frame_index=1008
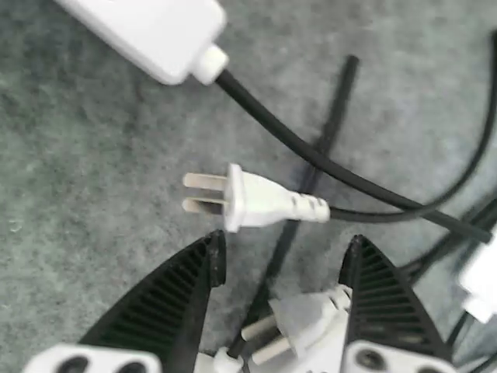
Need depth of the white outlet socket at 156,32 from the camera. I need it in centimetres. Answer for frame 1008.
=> 9.6 cm.
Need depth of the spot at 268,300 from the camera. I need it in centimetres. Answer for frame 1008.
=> 14.7 cm.
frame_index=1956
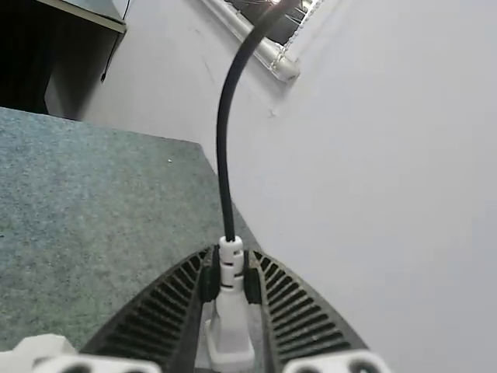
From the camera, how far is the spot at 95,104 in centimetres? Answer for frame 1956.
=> 108.1 cm.
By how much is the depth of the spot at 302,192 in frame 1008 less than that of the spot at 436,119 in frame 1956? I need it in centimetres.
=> 29.5 cm.
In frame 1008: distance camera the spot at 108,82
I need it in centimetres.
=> 11.5 cm.
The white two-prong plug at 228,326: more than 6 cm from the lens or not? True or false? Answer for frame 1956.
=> True.
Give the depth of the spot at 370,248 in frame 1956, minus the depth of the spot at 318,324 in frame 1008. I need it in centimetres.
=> 35.6 cm.
